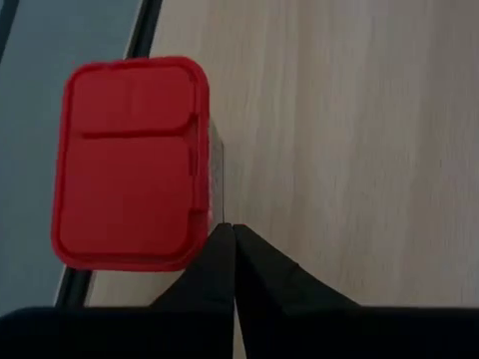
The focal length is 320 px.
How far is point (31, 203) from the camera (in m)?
1.171
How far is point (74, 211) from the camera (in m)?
0.086
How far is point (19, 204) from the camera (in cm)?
117.7
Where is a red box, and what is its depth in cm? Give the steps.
Location: (130, 218)
Edge pixels: (130, 60), (130, 270)
Size in pixels = 270 - 60 = 210 px
Actual size ≈ 5.6 cm
Distance from the camera = focal length * actual size / size in pixels = 320 * 5.6 / 210 = 8.5 cm
